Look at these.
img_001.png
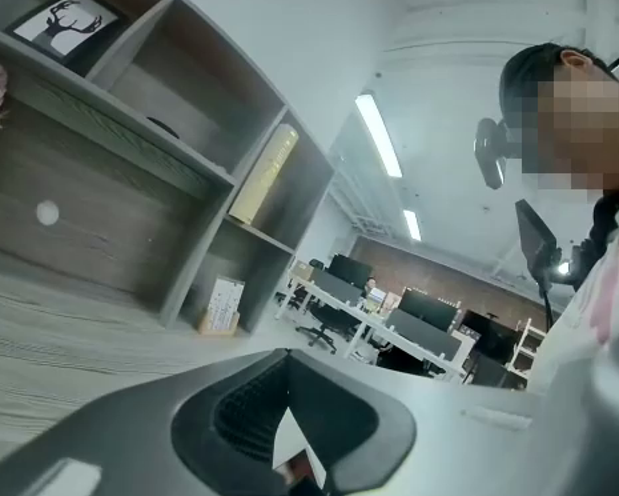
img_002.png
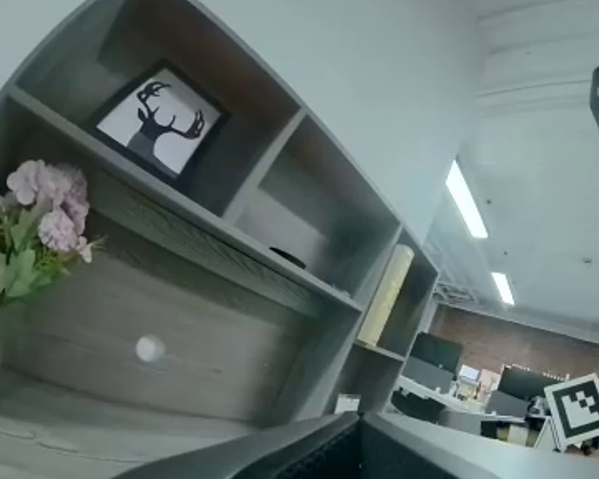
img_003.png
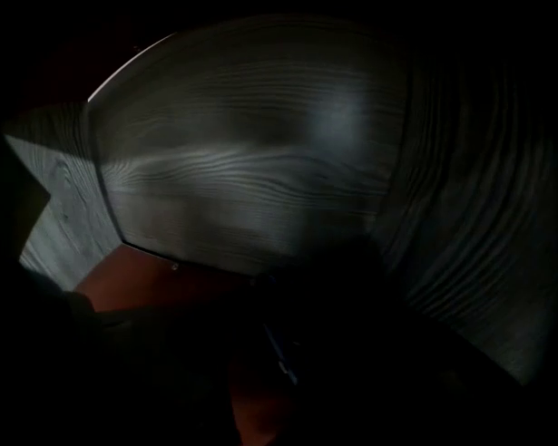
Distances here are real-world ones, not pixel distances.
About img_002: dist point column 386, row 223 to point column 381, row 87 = 0.43 m.
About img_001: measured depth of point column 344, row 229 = 5.41 m.
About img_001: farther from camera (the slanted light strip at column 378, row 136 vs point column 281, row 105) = The slanted light strip at column 378, row 136.
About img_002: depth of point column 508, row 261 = 2.81 m.
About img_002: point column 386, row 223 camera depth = 0.55 m.
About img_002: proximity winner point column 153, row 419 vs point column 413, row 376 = Point column 153, row 419.
